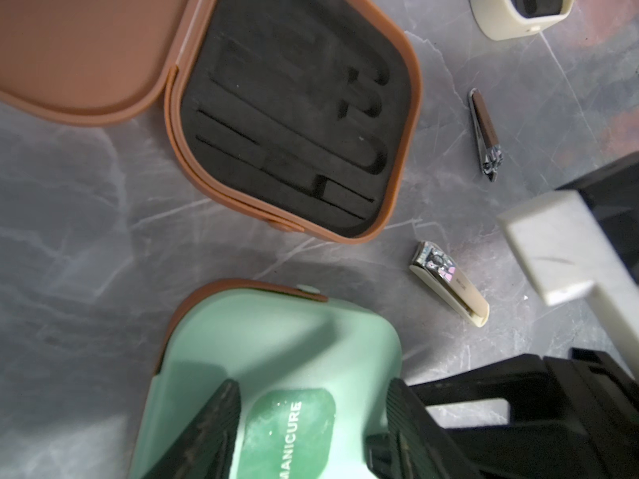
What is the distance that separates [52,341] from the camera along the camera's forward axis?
0.283 feet

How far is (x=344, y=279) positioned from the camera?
0.136m

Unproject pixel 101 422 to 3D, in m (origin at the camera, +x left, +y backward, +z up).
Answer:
(0.077, -0.093, -0.061)

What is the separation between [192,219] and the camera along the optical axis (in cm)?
10.3

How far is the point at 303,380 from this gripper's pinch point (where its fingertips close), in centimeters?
0.8

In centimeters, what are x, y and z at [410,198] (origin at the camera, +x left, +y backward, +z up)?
(-5.1, -15.2, 2.2)

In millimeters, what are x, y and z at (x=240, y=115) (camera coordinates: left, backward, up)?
(28, -95, 41)

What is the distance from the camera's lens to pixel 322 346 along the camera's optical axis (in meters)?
0.103

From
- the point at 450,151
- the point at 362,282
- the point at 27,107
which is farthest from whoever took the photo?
the point at 450,151

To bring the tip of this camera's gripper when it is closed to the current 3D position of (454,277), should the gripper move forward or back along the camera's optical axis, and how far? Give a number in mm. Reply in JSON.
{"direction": "forward", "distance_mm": 61}

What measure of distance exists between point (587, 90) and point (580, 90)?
1.4 centimetres

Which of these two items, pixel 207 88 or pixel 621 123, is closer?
pixel 207 88

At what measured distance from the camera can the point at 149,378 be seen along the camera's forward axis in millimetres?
99

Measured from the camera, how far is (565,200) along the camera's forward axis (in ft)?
0.302

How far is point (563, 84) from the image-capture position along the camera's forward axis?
0.222 meters

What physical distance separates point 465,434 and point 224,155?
12.5 cm

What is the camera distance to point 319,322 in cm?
10.2

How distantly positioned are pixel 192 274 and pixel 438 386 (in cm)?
12.6

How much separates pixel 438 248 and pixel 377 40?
10.3 cm

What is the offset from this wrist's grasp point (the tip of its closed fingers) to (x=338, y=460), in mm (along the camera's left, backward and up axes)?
(-8, -13, -33)

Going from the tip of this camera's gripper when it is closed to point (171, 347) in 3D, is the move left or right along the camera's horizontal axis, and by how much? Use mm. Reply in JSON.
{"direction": "left", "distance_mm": 45}

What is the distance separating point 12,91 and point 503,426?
174 millimetres

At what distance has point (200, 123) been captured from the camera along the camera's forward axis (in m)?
0.089

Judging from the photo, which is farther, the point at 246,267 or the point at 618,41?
the point at 618,41

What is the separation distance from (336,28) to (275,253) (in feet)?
0.300

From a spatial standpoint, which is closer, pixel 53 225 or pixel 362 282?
pixel 53 225

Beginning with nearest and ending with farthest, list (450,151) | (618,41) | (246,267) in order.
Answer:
(246,267) → (450,151) → (618,41)
